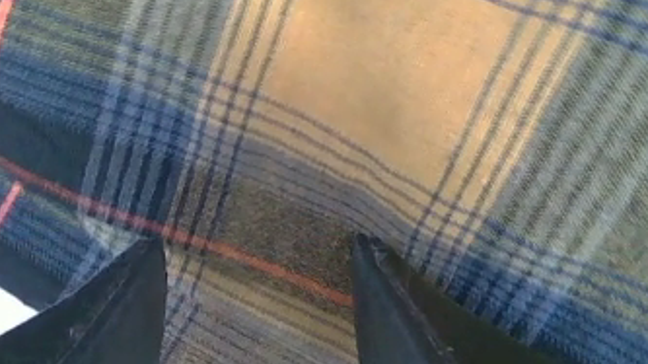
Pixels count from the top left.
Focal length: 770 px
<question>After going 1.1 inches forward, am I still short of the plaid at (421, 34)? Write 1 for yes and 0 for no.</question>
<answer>0</answer>
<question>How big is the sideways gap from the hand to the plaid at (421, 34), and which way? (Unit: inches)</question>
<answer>right by 1.1 inches</answer>
